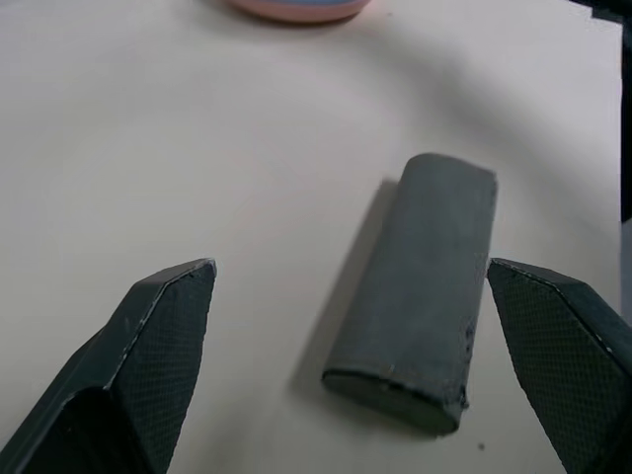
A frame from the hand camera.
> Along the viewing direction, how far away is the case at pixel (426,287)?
17.2 centimetres from the camera.
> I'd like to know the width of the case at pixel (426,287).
Something like 5.3 centimetres.
